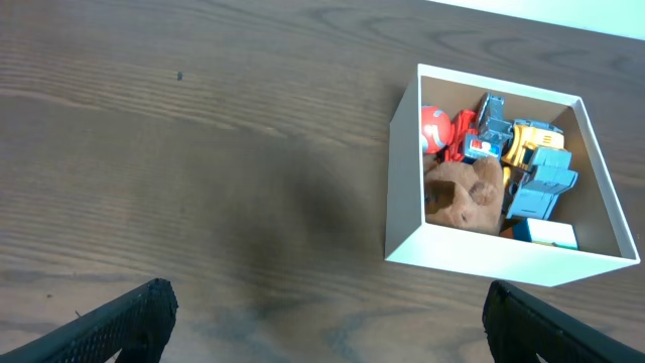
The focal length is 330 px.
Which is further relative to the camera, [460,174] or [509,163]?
[509,163]

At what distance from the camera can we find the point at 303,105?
1.401 ft

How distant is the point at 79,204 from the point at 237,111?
0.640 feet

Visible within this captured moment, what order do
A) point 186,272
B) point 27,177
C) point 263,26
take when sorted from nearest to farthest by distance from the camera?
point 186,272, point 27,177, point 263,26

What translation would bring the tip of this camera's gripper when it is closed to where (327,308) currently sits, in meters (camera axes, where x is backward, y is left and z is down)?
(-0.215, -0.003, 0.086)

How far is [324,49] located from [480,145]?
0.884ft

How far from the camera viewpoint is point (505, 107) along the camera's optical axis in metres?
0.366

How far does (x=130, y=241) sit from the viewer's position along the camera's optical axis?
316 mm

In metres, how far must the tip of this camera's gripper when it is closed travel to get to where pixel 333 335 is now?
0.232

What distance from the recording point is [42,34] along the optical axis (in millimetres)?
429

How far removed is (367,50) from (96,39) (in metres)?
0.377

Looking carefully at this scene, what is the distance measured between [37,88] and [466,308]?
544 mm

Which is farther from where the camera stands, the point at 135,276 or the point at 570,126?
the point at 570,126

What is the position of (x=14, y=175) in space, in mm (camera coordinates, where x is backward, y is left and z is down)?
(-332, 318, -6)

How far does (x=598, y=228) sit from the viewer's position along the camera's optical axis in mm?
300

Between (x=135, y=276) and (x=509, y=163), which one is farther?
(x=509, y=163)

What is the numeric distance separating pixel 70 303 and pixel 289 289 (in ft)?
0.631

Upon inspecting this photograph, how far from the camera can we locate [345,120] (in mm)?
424

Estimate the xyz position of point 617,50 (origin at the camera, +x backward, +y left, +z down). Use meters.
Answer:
(-0.583, -0.525, -0.235)

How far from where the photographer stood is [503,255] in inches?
11.19

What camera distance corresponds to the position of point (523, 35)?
567 millimetres

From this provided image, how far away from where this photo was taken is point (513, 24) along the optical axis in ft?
1.896

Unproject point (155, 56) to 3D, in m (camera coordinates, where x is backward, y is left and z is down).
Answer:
(-0.435, 0.226, -0.167)

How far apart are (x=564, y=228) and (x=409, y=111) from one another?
0.194m

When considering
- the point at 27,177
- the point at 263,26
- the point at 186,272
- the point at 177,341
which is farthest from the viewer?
the point at 263,26

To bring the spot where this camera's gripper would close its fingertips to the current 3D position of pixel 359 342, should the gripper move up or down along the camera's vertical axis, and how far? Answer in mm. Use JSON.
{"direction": "down", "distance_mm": 114}

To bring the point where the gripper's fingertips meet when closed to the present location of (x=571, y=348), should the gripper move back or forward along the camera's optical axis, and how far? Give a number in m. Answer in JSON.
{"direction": "back", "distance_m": 0.033}
